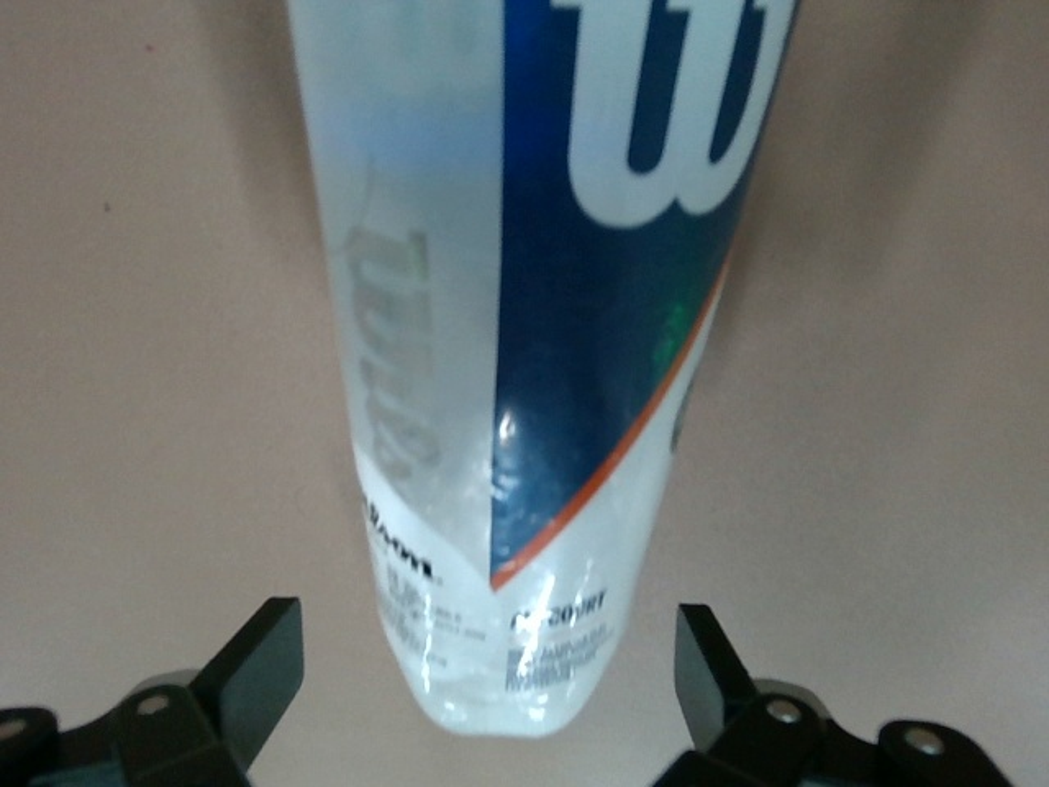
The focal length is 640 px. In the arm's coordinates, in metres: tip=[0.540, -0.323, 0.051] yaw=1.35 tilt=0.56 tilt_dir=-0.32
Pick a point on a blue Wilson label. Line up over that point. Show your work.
Blue Wilson label: pixel (525, 328)
Going straight down, the gripper lands at: (489, 640)
Error right in the image: about 0.013 m
Error up in the image: about 0.101 m
Image right, in the arm's axes = (cos(yaw), sin(yaw)) = (cos(1.35), sin(1.35)) = (0.219, 0.976)
Image up, in the arm's axes = (-sin(yaw), cos(yaw)) = (-0.976, 0.219)
Move = error right * image right + error up * image up = 0.013 * (0.219, 0.976) + 0.101 * (-0.976, 0.219) = (-0.096, 0.035) m
Goal = tip + move = (0.540, -0.323) + (-0.096, 0.035) = (0.444, -0.288) m
Distance to move = sqrt((-0.096)^2 + 0.035^2) = 0.102 m
Lined up before the move (within 0.02 m)? 0.102 >= 0.02, so no
